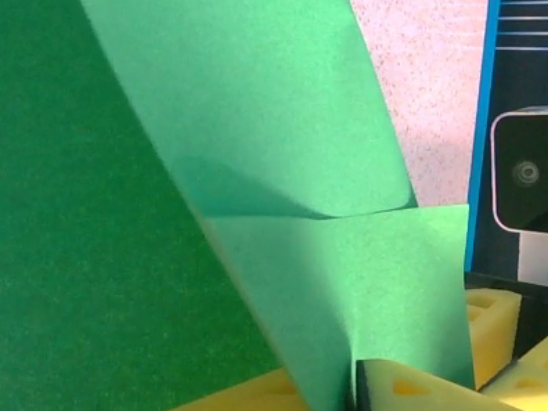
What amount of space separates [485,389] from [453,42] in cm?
44.5

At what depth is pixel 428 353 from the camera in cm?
10.7

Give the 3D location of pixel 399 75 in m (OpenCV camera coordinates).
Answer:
(0.095, -0.099, 0.398)

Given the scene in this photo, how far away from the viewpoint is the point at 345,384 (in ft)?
0.28

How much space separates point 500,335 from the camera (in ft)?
0.49

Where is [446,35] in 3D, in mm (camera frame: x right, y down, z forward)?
(157, -156, 472)

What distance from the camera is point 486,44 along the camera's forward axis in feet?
2.04

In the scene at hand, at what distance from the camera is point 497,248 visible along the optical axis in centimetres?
67.0

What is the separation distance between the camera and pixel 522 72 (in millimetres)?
631

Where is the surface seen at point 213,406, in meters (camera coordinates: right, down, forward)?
(-0.008, 0.027, 0.075)

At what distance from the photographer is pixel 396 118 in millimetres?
407

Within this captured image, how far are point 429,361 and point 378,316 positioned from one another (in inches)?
0.84

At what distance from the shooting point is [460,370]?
0.12m

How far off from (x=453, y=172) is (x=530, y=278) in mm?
374

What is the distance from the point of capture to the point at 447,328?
0.367ft
